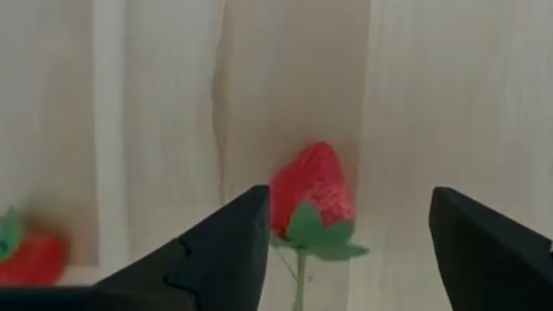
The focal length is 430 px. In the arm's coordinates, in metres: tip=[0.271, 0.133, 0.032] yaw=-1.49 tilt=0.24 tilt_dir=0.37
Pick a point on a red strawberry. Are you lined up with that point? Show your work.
Red strawberry: at (311, 186)
Where the gripper would land: (352, 169)
Gap right in the picture: about -0.012 m
Gap up in the picture: about -0.002 m
Picture right, in the arm's axes = (cos(yaw), sin(yaw)) = (cos(-1.49), sin(-1.49)) = (0.081, -0.997)
Picture up, in the arm's axes = (-sin(yaw), cos(yaw)) = (0.997, 0.081)
Move = gap right * picture right + gap up * picture up = -0.012 * (0.081, -0.997) + (-0.002) * (0.997, 0.081) = (-0.003, 0.012) m
Target = tip + move = (0.271, 0.133) + (-0.003, 0.012) = (0.268, 0.145) m
Distance to move = sqrt((-0.003)^2 + 0.012^2) = 0.012 m
Lined up (within 0.02 m)? 0.012 < 0.02, so yes
